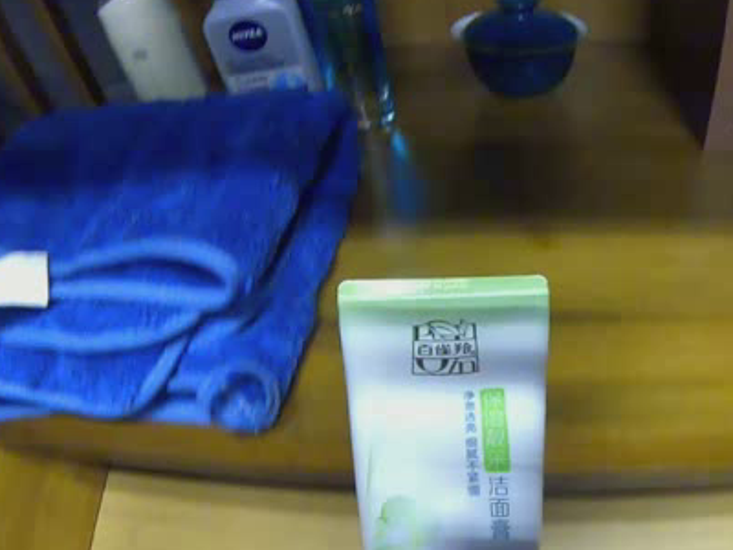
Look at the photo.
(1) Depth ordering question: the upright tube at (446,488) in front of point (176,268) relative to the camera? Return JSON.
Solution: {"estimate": true}
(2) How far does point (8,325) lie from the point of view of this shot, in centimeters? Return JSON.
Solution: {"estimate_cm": 21.4}
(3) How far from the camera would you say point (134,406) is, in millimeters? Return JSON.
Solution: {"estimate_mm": 208}
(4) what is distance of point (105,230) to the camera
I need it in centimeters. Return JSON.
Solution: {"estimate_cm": 22.3}
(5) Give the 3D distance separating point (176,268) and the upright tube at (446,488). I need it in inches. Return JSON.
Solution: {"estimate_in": 5.8}
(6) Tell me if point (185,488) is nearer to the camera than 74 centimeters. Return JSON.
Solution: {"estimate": true}
